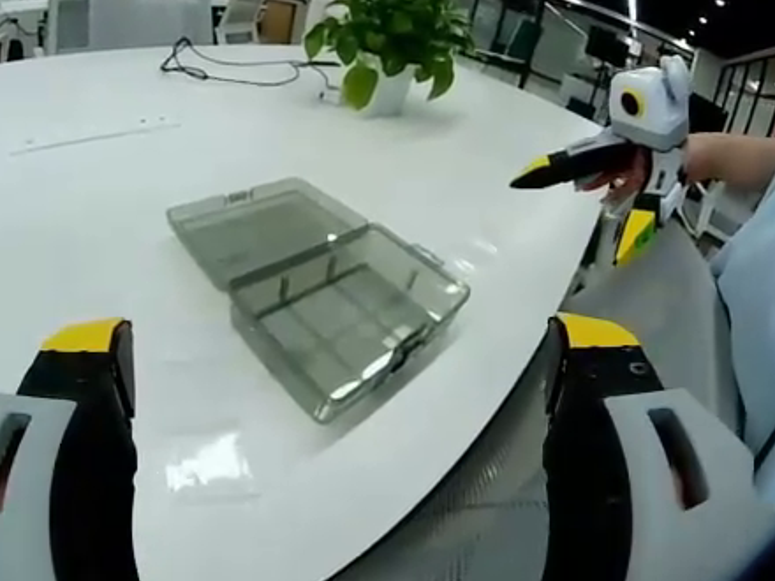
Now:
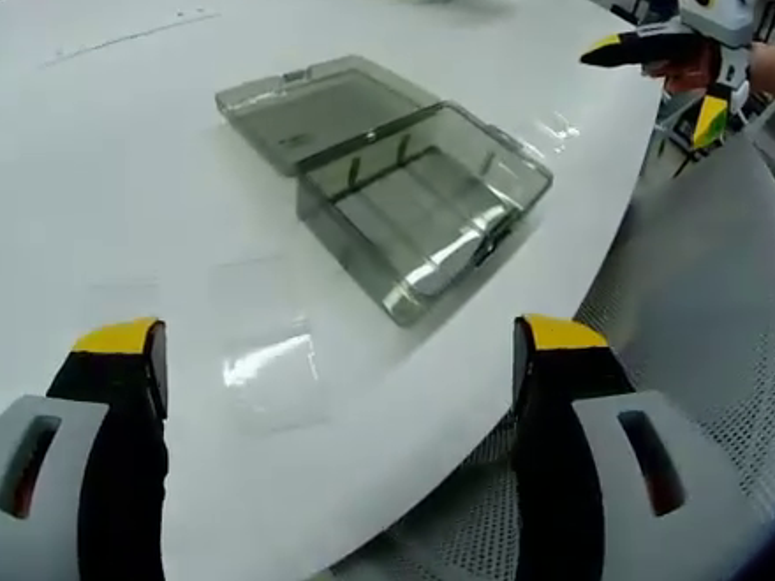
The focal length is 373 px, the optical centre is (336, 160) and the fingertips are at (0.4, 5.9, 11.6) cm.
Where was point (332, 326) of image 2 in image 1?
[257, 422]
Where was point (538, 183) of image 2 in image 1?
[455, 298]
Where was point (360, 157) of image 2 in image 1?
[288, 276]
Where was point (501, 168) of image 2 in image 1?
[422, 284]
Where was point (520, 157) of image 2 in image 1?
[440, 274]
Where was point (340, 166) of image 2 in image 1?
[270, 284]
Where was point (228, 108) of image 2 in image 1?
[176, 223]
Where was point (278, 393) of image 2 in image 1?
[211, 478]
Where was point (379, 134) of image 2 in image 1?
[306, 256]
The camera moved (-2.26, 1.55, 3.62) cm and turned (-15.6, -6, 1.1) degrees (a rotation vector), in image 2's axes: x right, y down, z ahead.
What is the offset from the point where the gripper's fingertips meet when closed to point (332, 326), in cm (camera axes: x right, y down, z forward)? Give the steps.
Same point in image 1: (257, 422)
Lens distortion: too large to triangulate
Depth by eye ≈ 19.6 cm
Right of the camera ≈ -0.3 cm
Down from the camera ≈ 9.4 cm
Offset = (right, down, depth) − fingertips = (-0.3, 9.4, 19.6) − (0.4, 5.9, 11.6) = (-0.7, 3.5, 8.0) cm
Would closing now pinch that exact spot? no
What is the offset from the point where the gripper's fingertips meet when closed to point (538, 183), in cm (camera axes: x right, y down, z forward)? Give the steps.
Same point in image 1: (455, 298)
Lens distortion: too large to triangulate
Depth by eye ≈ 25.1 cm
Right of the camera ≈ 15.2 cm
Down from the camera ≈ 1.8 cm
Offset = (right, down, depth) − fingertips = (15.2, 1.8, 25.1) − (0.4, 5.9, 11.6) = (14.8, -4.1, 13.5) cm
Would closing now pinch that exact spot? no
